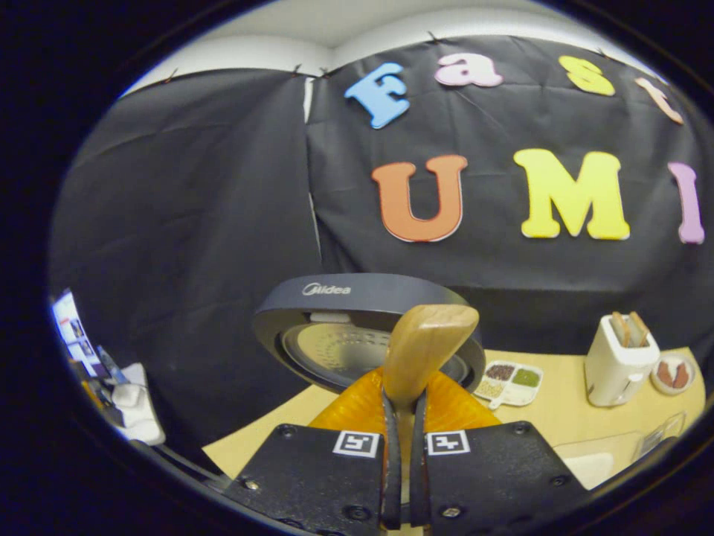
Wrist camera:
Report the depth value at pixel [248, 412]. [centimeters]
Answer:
approximately 89.7 centimeters
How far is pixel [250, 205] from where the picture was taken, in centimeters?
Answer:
approximately 80.5 centimeters
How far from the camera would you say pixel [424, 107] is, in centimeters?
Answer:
approximately 61.0 centimeters
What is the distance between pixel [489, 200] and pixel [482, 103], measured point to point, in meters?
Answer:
approximately 0.389 meters
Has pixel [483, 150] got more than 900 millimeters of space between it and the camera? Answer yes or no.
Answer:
no
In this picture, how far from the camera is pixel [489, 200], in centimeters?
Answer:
approximately 58.7 centimeters
